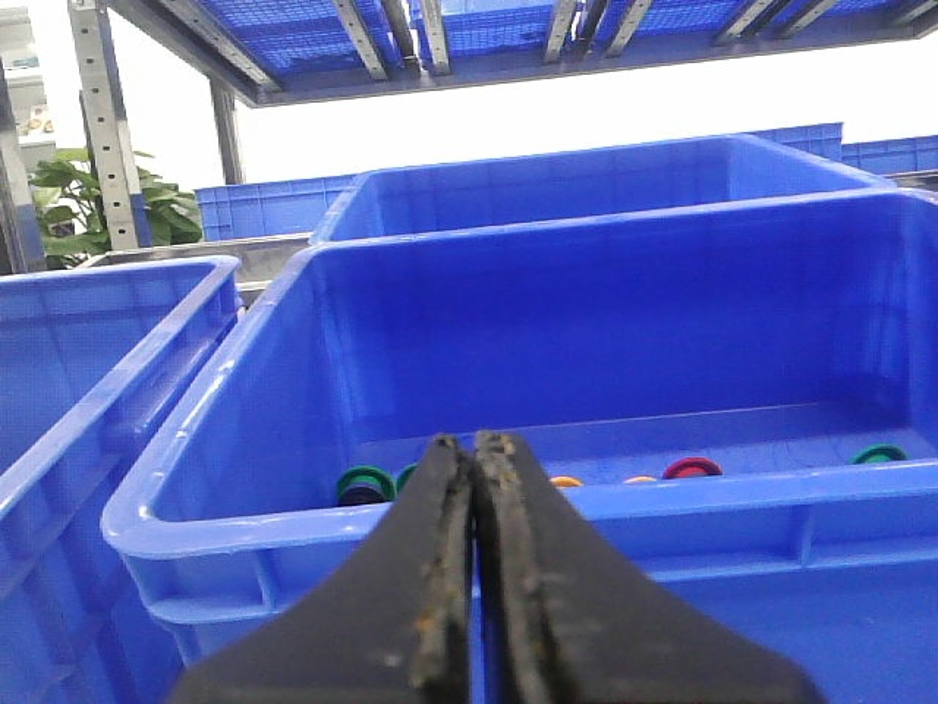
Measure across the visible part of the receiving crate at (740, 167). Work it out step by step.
Actual span ≈ 42.9 cm
Edge pixels: (330, 209), (822, 159)
Span in pixels = √((822 - 330)² + (209 - 159)²) = 495 px
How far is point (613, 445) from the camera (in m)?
0.520
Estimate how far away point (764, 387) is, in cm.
54.0
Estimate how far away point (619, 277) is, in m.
0.506
